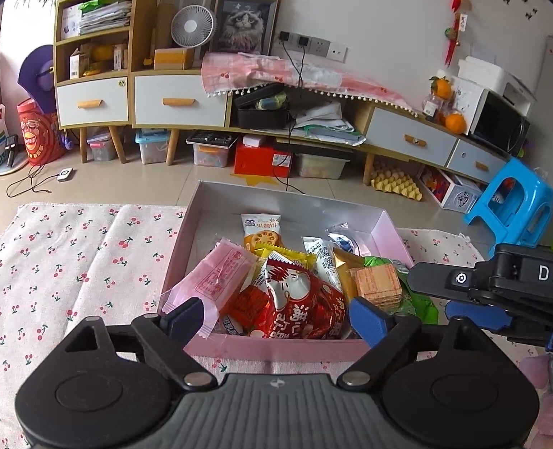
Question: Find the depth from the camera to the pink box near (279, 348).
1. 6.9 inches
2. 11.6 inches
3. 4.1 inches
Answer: 1

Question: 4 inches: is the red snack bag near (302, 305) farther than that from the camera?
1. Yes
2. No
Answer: 1

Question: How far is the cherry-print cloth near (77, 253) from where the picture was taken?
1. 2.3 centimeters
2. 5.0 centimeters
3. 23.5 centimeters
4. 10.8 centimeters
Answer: 3

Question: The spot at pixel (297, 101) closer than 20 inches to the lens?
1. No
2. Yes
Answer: 1

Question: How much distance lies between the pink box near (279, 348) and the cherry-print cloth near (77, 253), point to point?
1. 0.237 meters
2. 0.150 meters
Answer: 1

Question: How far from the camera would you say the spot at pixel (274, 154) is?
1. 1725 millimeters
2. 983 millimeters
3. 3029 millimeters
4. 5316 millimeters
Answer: 2

